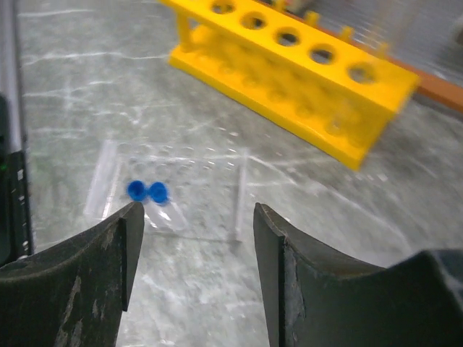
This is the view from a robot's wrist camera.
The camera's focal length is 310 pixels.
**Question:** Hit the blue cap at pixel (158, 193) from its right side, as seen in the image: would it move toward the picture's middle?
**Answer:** no

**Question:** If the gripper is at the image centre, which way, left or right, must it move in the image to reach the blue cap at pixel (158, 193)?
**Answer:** left

